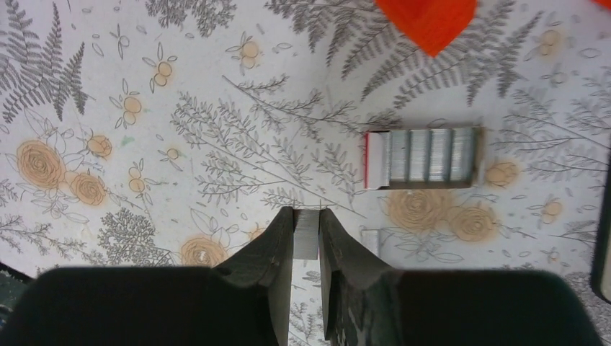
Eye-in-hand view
Query: From where this photo was taken, how far away is point (496, 55)?
[A] 18.4 centimetres
[B] 33.3 centimetres
Result: [A]
Query: Is point (557, 168) out past 10 centimetres from the camera?
[A] Yes
[B] No
Result: [A]
Query: How much distance separates the camera from point (551, 96)?
[A] 33.4 centimetres
[B] 5.8 centimetres
[C] 10.5 centimetres
[D] 18.7 centimetres
Result: [D]
Query: Given 9.4 centimetres, is point (155, 168) nearer the camera than that?
[A] Yes
[B] No
Result: [B]
Query: Tell me the distance from the viewpoint to point (439, 263).
[A] 42.7 centimetres
[B] 23.0 centimetres
Result: [B]
Query: Estimate how far from the lens point (455, 200) is.
[A] 46.5 centimetres
[B] 219.4 centimetres
[C] 21.4 centimetres
[D] 101.0 centimetres
Result: [C]
